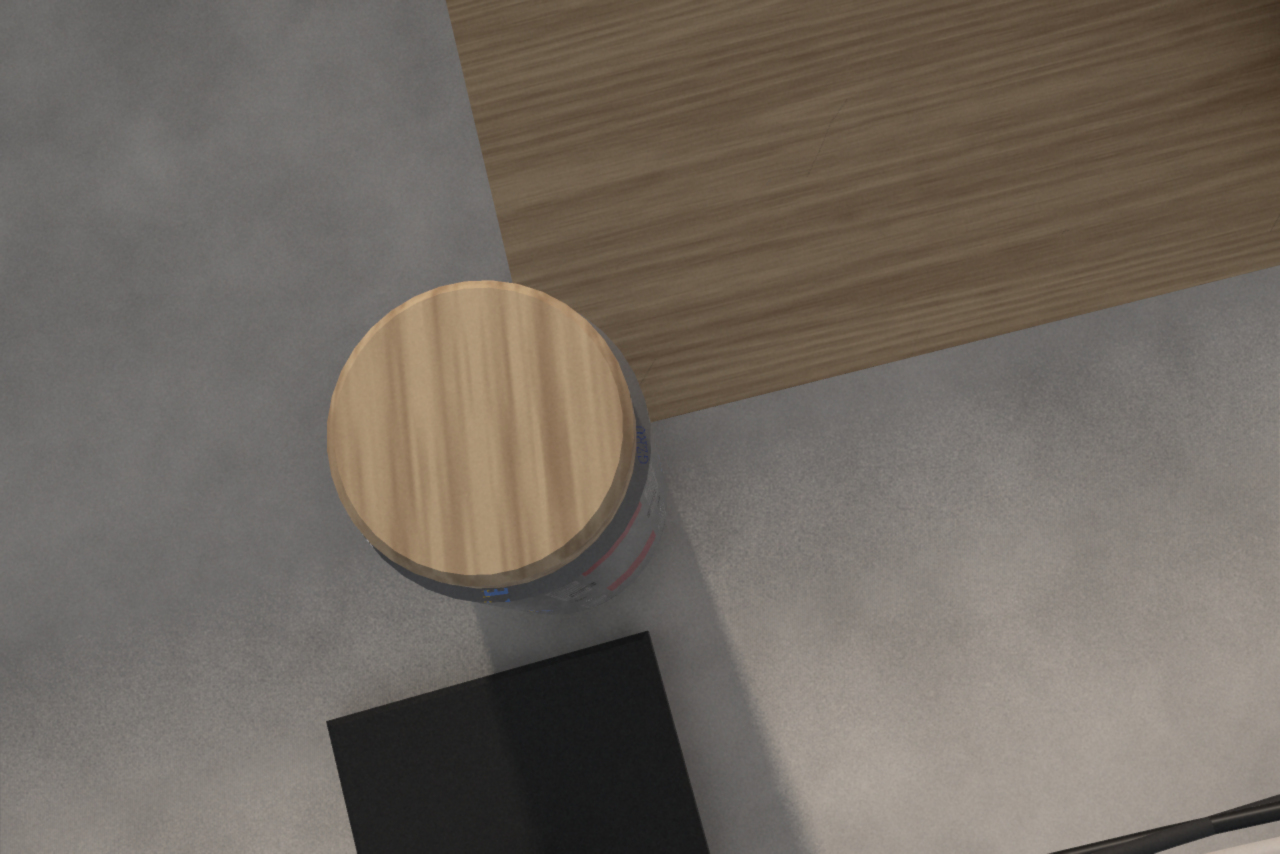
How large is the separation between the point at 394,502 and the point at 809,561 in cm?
17.0

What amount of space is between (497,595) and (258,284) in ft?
0.609

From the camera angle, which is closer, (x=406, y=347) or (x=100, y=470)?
(x=406, y=347)

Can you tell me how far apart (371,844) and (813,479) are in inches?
6.37

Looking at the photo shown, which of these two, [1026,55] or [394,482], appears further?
[1026,55]

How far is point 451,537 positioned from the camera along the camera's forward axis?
0.263 meters

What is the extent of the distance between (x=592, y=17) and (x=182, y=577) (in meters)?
0.212

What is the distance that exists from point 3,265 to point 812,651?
0.898ft

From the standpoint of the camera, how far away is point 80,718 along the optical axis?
40.5 centimetres

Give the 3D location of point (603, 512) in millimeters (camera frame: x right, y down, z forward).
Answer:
(-7, 16, 264)

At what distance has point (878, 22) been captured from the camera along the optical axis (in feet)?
1.399

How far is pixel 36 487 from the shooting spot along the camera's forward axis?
417 mm

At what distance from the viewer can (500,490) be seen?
0.867ft

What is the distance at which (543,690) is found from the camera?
0.386 meters

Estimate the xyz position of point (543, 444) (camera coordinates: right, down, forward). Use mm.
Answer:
(-19, 3, 265)

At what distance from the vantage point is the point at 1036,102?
1.379ft

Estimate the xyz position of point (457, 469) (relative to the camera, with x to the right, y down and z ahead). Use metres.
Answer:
(-0.035, 0.008, 0.265)

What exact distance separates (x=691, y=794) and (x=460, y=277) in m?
0.167

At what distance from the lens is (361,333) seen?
41.9cm

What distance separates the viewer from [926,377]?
0.409 metres

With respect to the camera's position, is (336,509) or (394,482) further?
(336,509)
